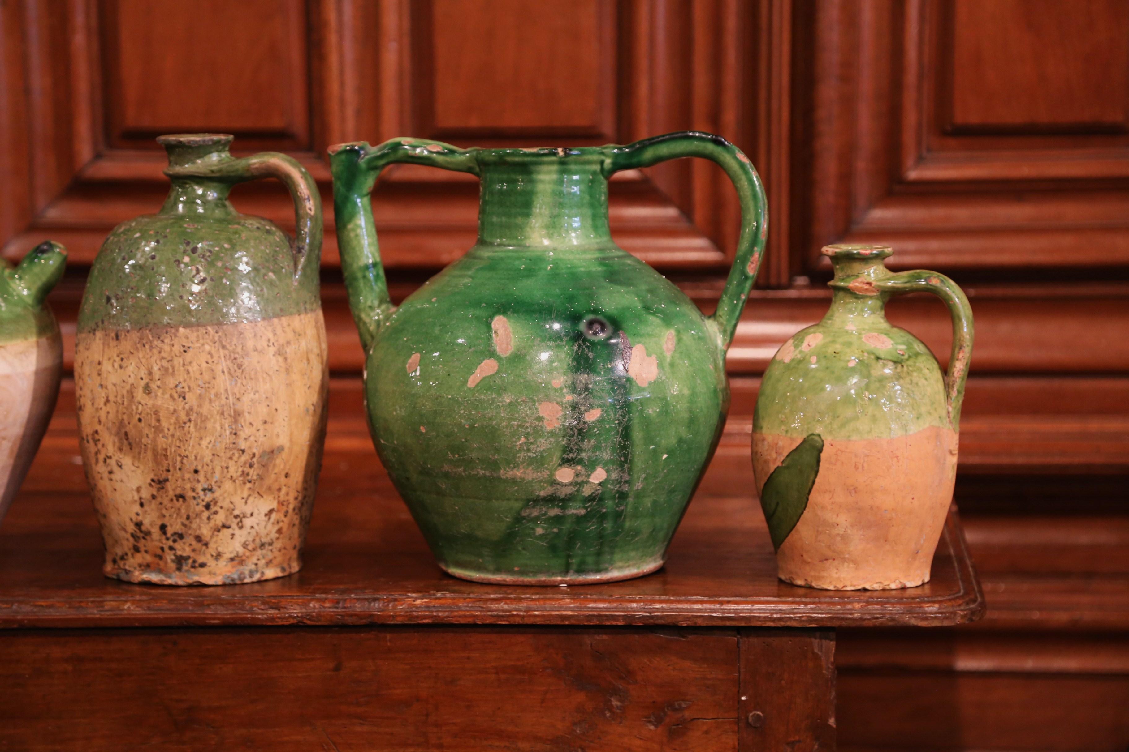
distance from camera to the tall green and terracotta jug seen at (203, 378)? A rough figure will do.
1.25 metres
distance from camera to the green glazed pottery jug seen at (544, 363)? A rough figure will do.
1.22 metres
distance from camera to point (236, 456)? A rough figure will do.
1.26 metres
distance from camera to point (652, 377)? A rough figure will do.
1.23 metres
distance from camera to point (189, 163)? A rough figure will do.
1.31 metres
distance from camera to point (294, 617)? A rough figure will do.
1.22 metres
